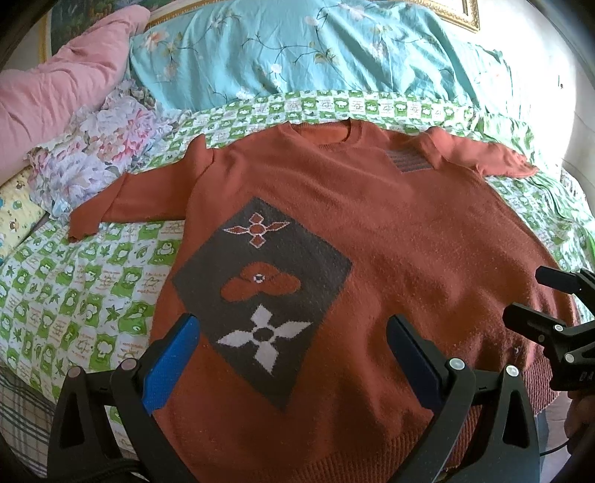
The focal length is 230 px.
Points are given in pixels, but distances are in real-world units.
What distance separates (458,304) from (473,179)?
262 millimetres

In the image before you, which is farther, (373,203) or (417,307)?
(373,203)

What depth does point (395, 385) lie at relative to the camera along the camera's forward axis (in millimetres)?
126

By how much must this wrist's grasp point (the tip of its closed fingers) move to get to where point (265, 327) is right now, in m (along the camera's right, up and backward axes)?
(-0.021, -0.025, -0.038)

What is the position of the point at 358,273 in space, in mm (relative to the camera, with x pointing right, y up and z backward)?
(61, -22, -208)

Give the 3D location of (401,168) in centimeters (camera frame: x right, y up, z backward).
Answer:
(18.5, 13.9, -34.4)

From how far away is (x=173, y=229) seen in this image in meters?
0.28

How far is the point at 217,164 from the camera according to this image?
1.169 ft

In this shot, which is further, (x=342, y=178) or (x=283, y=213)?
(x=342, y=178)

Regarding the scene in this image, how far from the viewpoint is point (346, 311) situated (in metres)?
0.18

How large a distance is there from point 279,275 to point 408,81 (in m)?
0.63

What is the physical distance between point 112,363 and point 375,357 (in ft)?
0.78

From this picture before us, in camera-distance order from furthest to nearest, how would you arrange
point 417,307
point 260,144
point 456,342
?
point 260,144 → point 417,307 → point 456,342

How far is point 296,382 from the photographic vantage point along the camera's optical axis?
0.447 ft

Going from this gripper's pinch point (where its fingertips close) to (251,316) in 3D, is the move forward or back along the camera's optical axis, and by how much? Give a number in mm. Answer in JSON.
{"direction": "forward", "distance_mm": 47}

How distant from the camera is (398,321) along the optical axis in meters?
0.10

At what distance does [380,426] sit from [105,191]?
1.801 ft

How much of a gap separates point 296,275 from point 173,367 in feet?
0.47

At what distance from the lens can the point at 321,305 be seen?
0.593ft

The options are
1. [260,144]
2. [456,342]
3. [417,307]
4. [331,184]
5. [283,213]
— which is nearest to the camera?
[456,342]

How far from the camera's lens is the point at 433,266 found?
0.20 m

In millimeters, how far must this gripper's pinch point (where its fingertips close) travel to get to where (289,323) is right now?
45

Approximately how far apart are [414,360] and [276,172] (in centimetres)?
31.6

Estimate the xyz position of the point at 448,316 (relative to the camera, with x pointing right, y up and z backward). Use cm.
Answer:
(13.5, -5.8, -16.0)

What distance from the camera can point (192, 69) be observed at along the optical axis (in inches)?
16.86

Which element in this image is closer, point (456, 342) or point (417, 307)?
point (456, 342)

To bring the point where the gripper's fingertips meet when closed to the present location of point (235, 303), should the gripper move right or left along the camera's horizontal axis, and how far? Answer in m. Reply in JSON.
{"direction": "left", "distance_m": 0.049}
